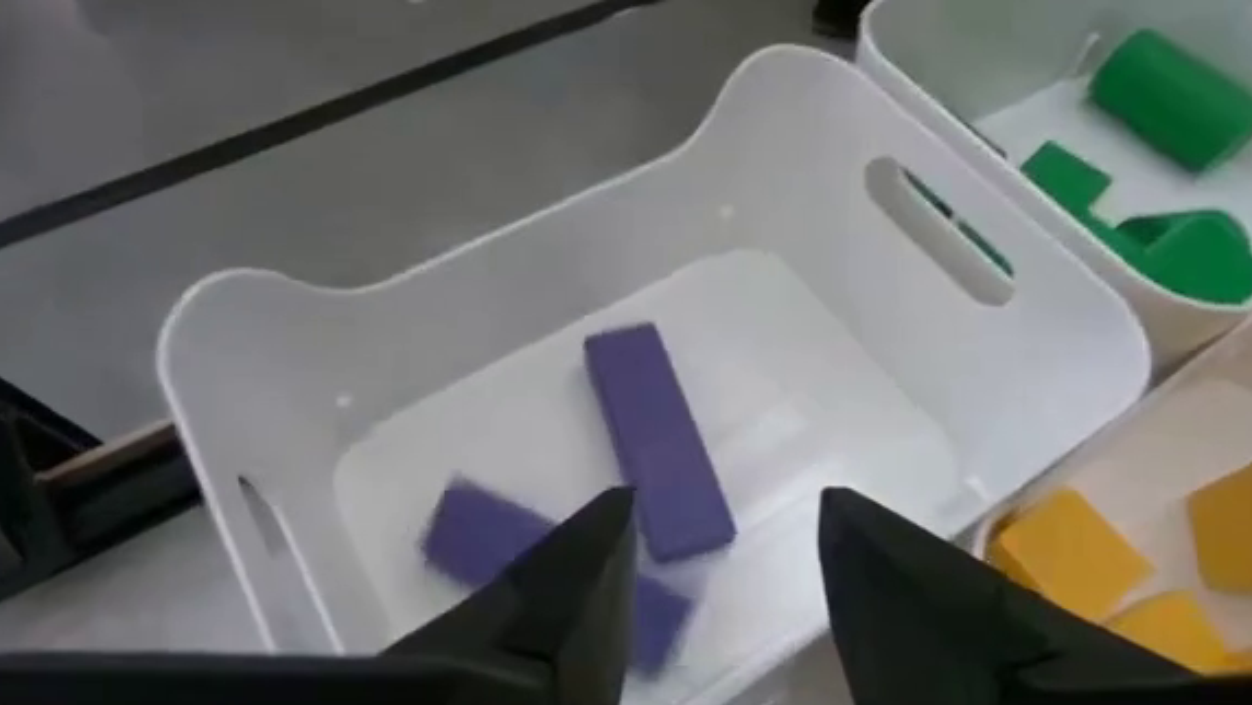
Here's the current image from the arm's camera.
<question>To move the green block seen at <1193, 112> to the centre of the picture, should it be slid right or left?</question>
<answer>left</answer>
<question>Counting sideways only, which of the long purple block seen at <684, 511> or the green block seen at <1193, 112> sits farther from the right side of the frame?</question>
<answer>the long purple block</answer>
